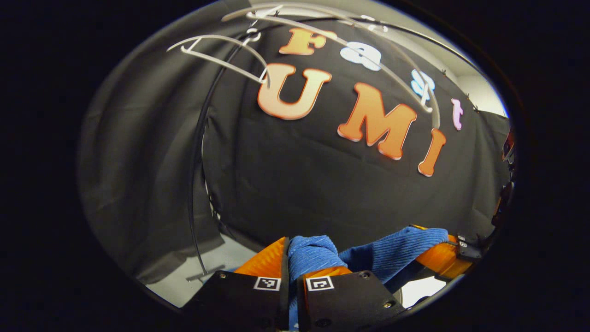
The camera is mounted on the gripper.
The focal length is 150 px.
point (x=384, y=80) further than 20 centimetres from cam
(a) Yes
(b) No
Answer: a
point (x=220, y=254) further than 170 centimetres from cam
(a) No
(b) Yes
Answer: a
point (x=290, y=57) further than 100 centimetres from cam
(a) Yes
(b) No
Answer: b
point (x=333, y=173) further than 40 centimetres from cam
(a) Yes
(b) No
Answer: a
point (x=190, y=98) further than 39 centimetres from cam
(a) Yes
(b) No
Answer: a
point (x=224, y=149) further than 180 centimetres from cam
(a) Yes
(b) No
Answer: b
